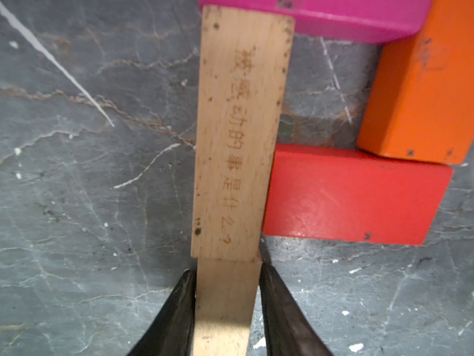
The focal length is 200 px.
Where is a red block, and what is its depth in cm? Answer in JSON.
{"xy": [351, 195], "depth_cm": 6.6}
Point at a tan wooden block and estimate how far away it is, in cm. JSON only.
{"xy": [227, 304], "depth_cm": 8.1}
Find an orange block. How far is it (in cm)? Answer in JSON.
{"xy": [437, 83], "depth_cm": 5.6}
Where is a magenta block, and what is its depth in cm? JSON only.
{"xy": [329, 18], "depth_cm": 5.1}
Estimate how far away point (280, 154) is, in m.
0.062
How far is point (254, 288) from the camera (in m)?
0.079
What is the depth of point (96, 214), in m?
0.084
